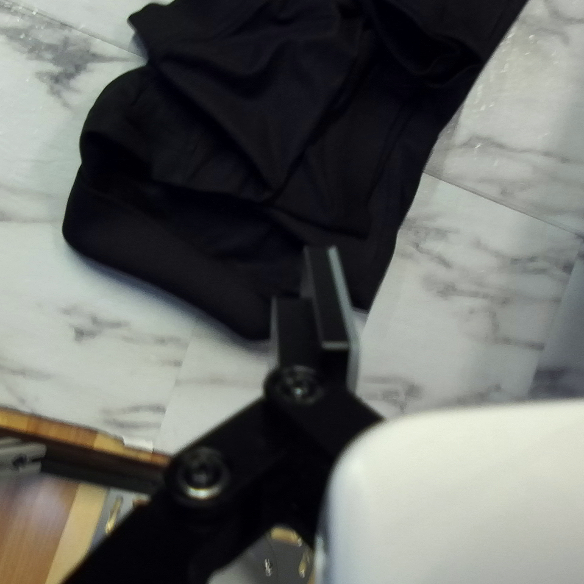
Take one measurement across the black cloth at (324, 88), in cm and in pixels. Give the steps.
Actual size ≈ 22.4 cm
Edges: (168, 5), (432, 146)
Size in the image = √((432 − 168)² + (146 − 5)²) = 299 px
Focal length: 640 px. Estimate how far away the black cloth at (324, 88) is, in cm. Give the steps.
Distance = focal length × actual size ÷ size in the image = 640 × 22.4 ÷ 299 = 47.9 cm
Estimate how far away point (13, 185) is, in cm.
44.3
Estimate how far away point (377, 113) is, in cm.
49.2
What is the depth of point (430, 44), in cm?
44.8
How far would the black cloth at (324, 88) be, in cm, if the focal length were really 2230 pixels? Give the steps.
Distance = focal length × actual size ÷ size in the image = 2230 × 22.4 ÷ 299 = 167.1 cm
